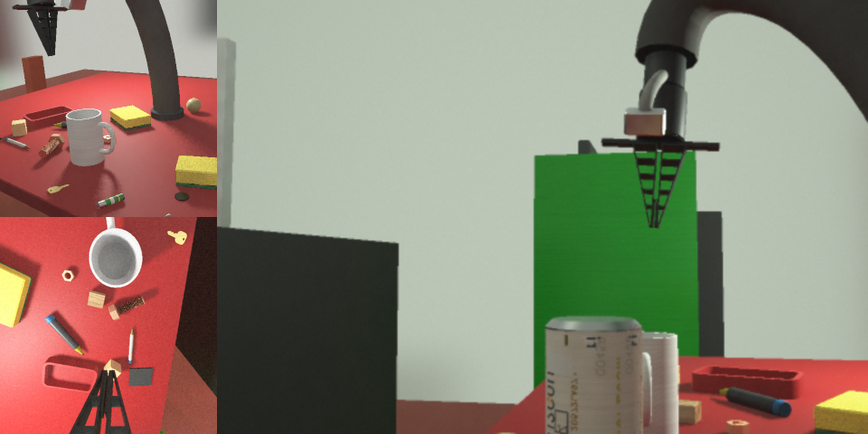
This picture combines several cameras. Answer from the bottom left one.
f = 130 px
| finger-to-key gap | 276 mm |
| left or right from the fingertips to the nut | left |
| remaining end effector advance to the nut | 202 mm |
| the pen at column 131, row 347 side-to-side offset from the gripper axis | right by 33 mm |
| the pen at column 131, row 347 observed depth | 340 mm |
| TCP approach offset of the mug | 219 mm |
